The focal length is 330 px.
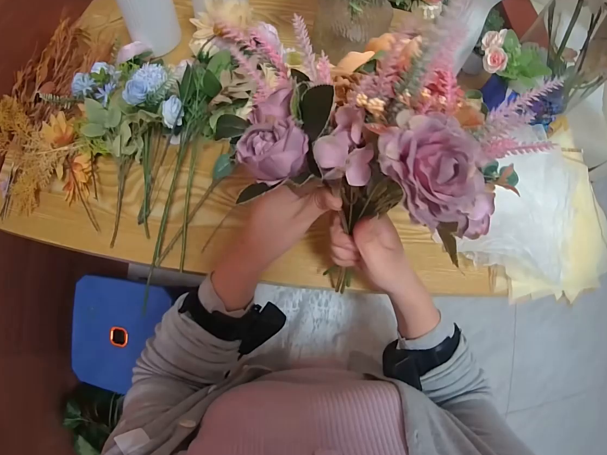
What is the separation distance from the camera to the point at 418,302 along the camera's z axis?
0.345 m

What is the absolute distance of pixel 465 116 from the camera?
0.599 feet

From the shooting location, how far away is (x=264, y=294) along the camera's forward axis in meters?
0.590

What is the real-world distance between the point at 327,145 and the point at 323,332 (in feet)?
1.352

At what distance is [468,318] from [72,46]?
155.8 centimetres

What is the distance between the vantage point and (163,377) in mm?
317

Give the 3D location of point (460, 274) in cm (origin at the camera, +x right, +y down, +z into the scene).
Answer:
(23.2, 7.4, 45.4)

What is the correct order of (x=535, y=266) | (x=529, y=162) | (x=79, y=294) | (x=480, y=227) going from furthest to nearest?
(x=79, y=294) > (x=529, y=162) > (x=535, y=266) > (x=480, y=227)

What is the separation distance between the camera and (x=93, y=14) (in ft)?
1.825

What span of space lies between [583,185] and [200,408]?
2.544 ft

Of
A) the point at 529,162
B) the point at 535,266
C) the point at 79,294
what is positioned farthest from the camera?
the point at 79,294

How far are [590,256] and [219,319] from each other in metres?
0.677

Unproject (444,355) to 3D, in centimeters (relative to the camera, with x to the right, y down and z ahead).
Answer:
(16.5, 15.6, 35.3)

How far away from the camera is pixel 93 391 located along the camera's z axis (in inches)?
28.81

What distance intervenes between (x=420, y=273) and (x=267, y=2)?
0.597m

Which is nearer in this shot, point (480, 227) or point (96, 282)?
point (480, 227)

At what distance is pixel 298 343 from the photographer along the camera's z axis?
49.8cm

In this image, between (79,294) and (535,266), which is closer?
(535,266)

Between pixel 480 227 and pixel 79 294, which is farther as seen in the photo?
pixel 79 294

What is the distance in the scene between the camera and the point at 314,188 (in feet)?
0.933

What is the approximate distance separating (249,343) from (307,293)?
0.829ft

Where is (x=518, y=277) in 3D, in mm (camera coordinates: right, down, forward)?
(340, 87, 449)

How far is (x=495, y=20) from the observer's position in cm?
51.8
